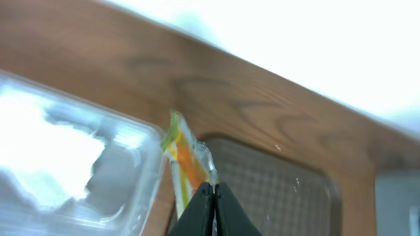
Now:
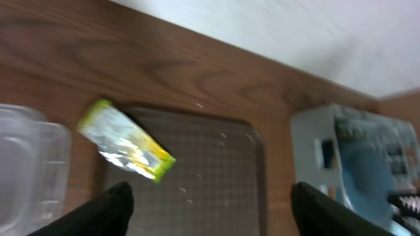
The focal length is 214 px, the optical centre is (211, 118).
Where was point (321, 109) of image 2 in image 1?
out of view
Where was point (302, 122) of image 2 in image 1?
[392, 186]
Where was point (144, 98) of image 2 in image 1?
[229, 132]
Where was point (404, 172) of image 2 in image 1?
out of view
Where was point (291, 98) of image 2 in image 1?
[377, 155]
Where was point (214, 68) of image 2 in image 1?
[296, 113]
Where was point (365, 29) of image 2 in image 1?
out of view
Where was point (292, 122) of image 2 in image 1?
[377, 183]
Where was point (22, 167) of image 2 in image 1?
[131, 172]
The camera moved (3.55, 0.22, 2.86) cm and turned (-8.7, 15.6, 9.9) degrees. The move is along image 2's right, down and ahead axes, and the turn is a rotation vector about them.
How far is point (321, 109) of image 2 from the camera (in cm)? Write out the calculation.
Same point in image 1: out of view, so can't triangulate
Depth ≈ 47.1 cm
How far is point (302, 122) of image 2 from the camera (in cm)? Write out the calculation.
Same point in image 1: (392, 186)
Lens distortion: small
Without the rotation = (392, 186) rotated by (8.7, -15.6, -9.9) degrees = (311, 122)
Parallax in x = 311 - 302 = 9 px, too small to triangulate
Depth ≈ 49.4 cm
